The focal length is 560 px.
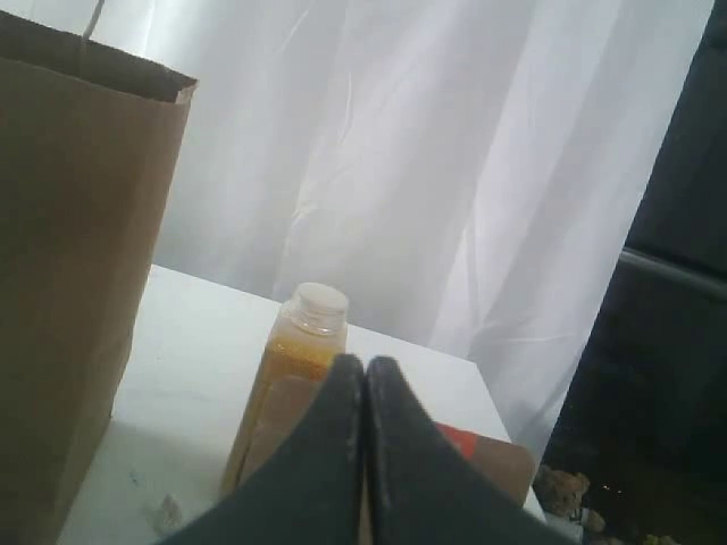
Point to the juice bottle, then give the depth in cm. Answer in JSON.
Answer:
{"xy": [298, 346], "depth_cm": 36.7}

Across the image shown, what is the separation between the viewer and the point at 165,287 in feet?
2.27

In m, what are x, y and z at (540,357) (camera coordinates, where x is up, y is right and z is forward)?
(-0.161, 0.263, 0.834)

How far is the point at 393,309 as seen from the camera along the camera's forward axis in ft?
2.73

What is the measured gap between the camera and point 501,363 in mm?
841

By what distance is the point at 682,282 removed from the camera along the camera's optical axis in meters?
1.48

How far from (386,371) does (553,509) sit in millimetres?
1700

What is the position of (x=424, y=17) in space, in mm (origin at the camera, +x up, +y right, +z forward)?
(295, 79, 719)

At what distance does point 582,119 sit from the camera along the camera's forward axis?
0.75m

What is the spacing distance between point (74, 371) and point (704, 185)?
1512 mm

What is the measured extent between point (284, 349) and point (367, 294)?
0.47 meters

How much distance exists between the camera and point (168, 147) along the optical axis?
244 millimetres

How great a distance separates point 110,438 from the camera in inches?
16.44

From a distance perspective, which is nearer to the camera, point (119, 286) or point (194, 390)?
point (119, 286)

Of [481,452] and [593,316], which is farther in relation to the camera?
[593,316]

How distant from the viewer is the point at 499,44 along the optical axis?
72.7 cm

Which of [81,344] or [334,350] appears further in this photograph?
[334,350]

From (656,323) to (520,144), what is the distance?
100.5 centimetres
